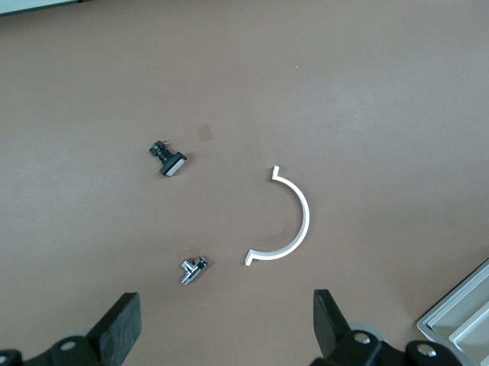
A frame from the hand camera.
Question: How far do I shift left or right to line up with the white curved clip in centimeters?
Answer: Right: 2.3 cm.

Question: What distance is the white curved clip from the camera at in centimeters?
Answer: 56.6 cm.

